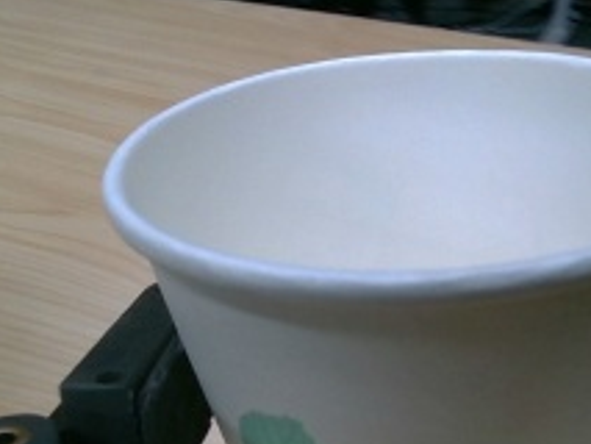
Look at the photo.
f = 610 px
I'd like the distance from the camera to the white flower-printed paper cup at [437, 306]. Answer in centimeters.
4.4 cm

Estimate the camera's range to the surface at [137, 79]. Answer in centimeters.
39.0 cm

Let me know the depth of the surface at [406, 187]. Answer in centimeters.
9.6 cm

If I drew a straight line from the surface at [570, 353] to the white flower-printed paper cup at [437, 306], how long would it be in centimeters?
1.4 cm

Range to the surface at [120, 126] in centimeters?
34.7 cm

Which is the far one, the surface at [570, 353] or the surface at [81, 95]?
The surface at [81, 95]

